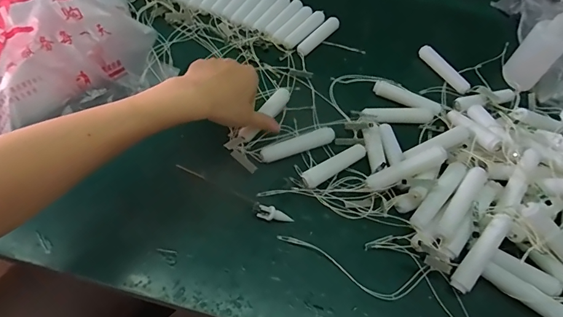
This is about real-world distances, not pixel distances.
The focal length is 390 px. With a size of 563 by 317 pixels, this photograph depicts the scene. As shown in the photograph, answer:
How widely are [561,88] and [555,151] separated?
0.16 m

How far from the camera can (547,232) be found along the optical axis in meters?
0.36

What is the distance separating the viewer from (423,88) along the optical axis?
53.1 centimetres

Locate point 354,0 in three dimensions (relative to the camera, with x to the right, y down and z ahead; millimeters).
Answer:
(120, -259, 633)

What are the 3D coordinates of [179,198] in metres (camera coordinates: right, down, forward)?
(-0.107, 0.042, 0.405)

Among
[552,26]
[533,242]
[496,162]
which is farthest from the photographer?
[552,26]

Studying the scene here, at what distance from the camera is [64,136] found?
27.8 cm

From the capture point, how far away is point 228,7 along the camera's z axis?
1.864ft

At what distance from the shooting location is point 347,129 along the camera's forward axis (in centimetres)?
46.6

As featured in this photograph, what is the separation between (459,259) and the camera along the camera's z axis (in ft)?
1.25

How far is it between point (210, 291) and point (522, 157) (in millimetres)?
353

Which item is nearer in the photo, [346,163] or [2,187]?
[2,187]

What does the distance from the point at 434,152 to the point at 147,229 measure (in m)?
0.30

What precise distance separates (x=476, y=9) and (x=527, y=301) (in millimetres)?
485

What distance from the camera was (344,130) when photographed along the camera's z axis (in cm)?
46.4

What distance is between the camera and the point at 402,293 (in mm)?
364

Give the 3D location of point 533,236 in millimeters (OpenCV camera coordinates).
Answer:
(240, 75, 367)

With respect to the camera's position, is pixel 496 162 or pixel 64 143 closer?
pixel 64 143

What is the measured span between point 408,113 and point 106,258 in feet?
1.22

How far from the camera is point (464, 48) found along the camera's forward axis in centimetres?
58.4

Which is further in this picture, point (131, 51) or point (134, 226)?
point (131, 51)

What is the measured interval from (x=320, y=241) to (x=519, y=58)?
378mm

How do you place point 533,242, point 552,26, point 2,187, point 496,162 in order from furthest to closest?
point 552,26 → point 496,162 → point 533,242 → point 2,187
